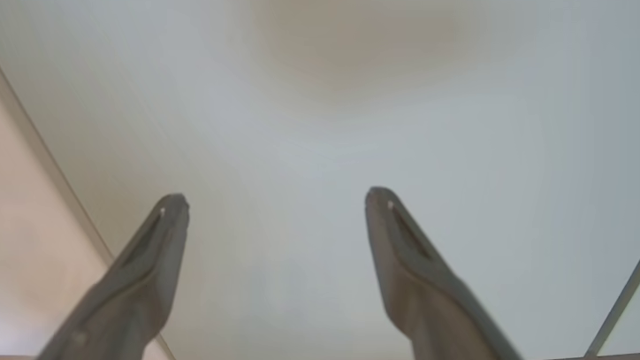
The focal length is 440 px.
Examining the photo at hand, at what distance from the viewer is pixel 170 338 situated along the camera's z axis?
40.8 centimetres

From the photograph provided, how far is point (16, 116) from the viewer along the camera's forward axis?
23.8 cm

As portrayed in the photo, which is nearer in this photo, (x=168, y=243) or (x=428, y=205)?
(x=168, y=243)

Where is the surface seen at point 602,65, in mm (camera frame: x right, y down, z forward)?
(150, -61, 237)

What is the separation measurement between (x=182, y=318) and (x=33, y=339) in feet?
0.53

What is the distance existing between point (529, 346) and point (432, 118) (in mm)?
311

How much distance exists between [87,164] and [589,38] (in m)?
0.29

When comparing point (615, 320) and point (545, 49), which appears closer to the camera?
point (545, 49)

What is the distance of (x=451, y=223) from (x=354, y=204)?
73mm

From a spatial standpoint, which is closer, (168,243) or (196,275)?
(168,243)

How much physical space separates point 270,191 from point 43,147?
0.486 ft

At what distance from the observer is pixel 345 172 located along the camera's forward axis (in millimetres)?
277

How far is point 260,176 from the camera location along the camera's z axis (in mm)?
276

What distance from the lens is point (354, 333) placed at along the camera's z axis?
0.41m

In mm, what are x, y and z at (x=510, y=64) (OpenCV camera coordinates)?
(100, -61, 232)

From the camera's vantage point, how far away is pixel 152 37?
207 millimetres

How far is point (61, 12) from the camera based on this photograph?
0.638 ft

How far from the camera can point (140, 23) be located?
201mm

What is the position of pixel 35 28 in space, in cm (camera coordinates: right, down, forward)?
(-14.3, -7.6, 19.8)

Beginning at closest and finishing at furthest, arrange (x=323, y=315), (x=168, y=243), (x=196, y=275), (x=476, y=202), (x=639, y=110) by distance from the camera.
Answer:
(x=168, y=243) → (x=639, y=110) → (x=476, y=202) → (x=196, y=275) → (x=323, y=315)

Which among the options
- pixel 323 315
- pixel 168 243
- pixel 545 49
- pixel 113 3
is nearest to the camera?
pixel 168 243

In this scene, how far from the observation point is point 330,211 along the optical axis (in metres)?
0.30

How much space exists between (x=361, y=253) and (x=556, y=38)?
19.2 centimetres
